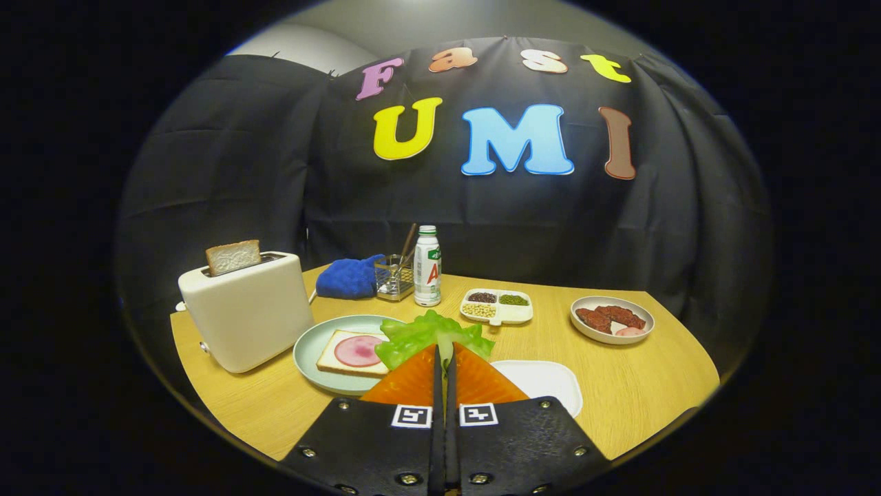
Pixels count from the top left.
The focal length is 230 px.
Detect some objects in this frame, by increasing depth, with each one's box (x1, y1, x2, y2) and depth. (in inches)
1. white bread slice: [316, 329, 389, 378]; 9.9 in
2. white divided dish: [491, 360, 583, 417]; 9.9 in
3. light green plate: [293, 315, 401, 396]; 11.2 in
4. pink ham slice: [335, 335, 382, 367]; 11.2 in
5. red meat: [575, 308, 612, 335]; 14.8 in
6. red meat: [596, 306, 646, 329]; 15.1 in
7. white divided dish: [460, 289, 533, 326]; 17.9 in
8. white bowl: [570, 296, 655, 344]; 18.5 in
9. white bottle: [414, 225, 441, 307]; 19.5 in
10. blue cloth: [316, 254, 384, 299]; 20.9 in
11. wire utensil basket: [374, 254, 414, 301]; 21.6 in

